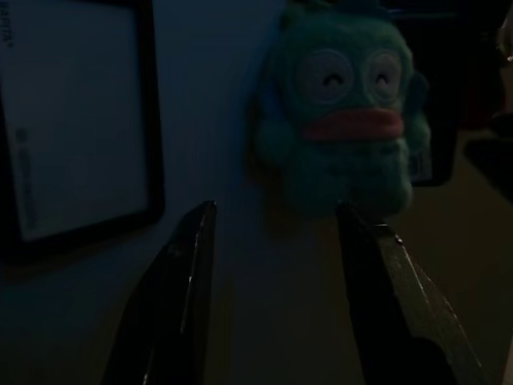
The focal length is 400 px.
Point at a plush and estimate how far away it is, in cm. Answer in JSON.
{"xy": [342, 125], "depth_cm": 17.4}
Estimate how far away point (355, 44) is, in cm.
17.0
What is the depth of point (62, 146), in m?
0.14
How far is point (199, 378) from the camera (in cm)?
7.6
